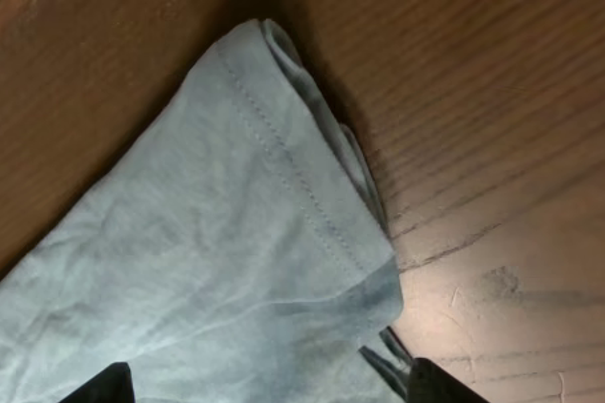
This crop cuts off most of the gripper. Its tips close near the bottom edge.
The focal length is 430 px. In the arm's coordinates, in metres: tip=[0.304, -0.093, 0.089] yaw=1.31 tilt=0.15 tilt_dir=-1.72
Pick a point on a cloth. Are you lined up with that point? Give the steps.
Cloth: at (210, 274)
Where the gripper would land: (302, 223)
Gap right in the picture ≈ -0.042 m
Gap up in the picture ≈ -0.031 m
Picture right, in the arm's axes = (cos(yaw), sin(yaw)) = (cos(1.31), sin(1.31)) = (0.258, 0.966)
Picture up, in the arm's axes = (-sin(yaw), cos(yaw)) = (-0.966, 0.258)
Move = gap right · picture right + gap up · picture up = -0.042 · (0.258, 0.966) + (-0.031) · (-0.966, 0.258) = (0.019, -0.049) m
New position = tip + move = (0.304, -0.093) + (0.019, -0.049) = (0.323, -0.142) m
Distance to move = √(0.019² + (-0.049)²) = 0.053 m
Lined up (within 0.02 m)? 0.053 ≥ 0.02, so no
